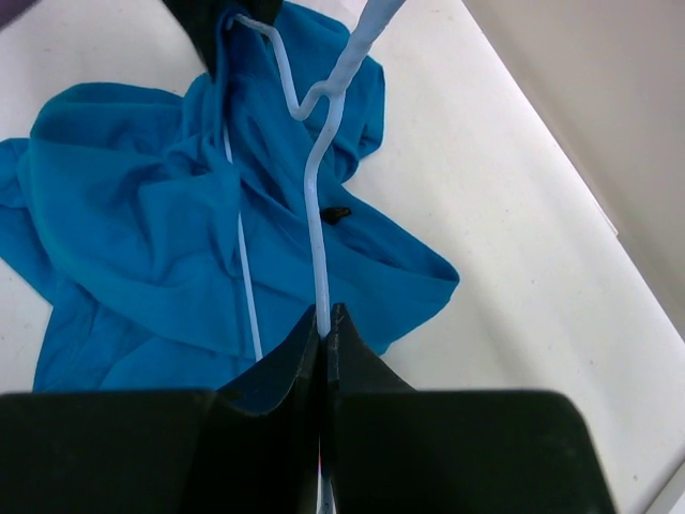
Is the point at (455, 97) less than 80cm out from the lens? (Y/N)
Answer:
Y
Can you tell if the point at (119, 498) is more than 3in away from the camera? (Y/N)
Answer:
N
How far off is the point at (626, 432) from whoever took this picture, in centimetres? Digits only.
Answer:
35.4
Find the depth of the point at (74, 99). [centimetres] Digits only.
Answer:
24.5
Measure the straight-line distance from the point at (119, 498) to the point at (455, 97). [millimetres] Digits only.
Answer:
500
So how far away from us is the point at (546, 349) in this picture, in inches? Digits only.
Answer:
14.1
